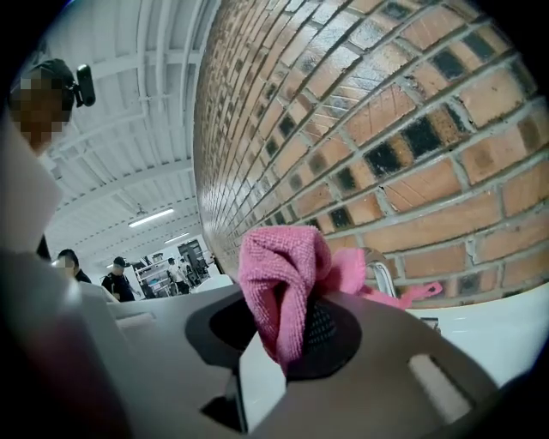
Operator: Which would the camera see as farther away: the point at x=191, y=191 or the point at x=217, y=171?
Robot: point at x=191, y=191
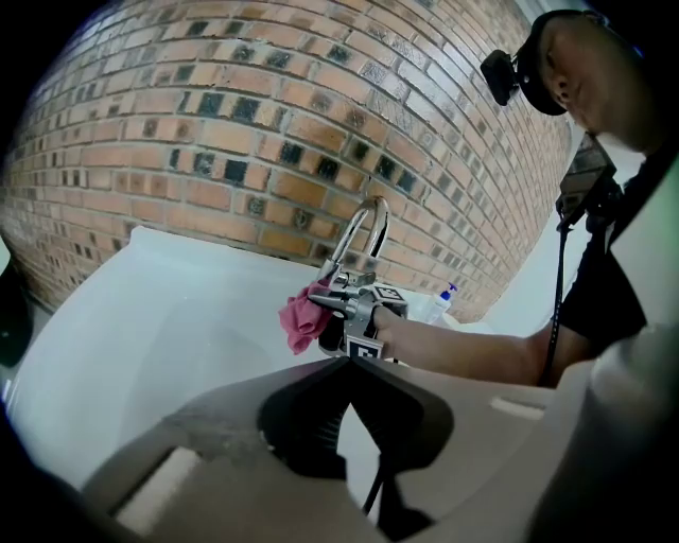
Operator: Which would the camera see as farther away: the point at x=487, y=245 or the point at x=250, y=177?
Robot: point at x=487, y=245
